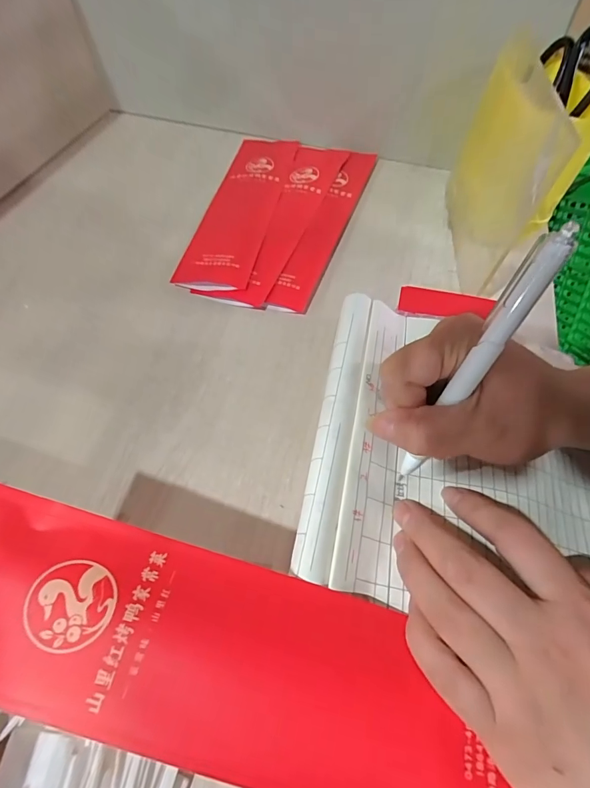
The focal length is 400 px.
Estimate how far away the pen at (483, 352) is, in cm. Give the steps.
Edges: (573, 221), (400, 468)
True size parallel to the image plane: about 14.6 cm
Apparent size = sqrt((573 - 400)^2 + (468 - 221)^2) = 302 px
Distance from the camera = focal length * true size / apparent size = 400 * 14.6 / 302 = 19.3 cm
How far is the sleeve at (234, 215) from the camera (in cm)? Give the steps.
Edges: (281, 141), (207, 291)
True size parallel to the image plane: about 18.8 cm
Apparent size = sqrt((281 - 207)^2 + (291 - 141)^2) = 167 px
Distance from the camera = focal length * true size / apparent size = 400 * 18.8 / 167 = 45.0 cm
